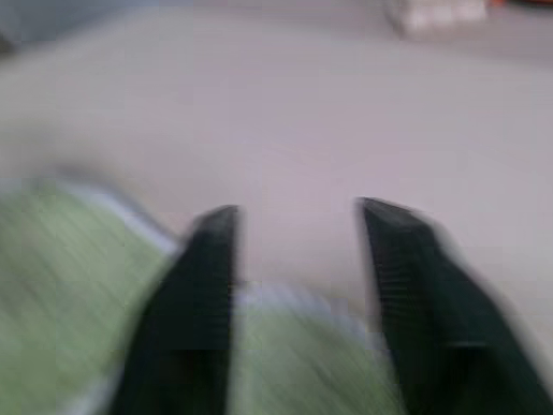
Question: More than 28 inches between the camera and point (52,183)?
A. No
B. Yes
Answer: A.

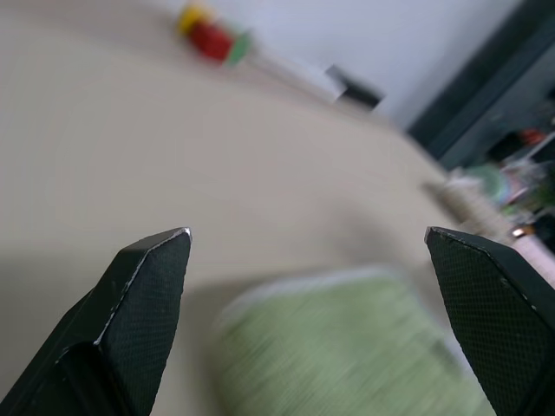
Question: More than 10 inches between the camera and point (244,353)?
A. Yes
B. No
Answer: B.

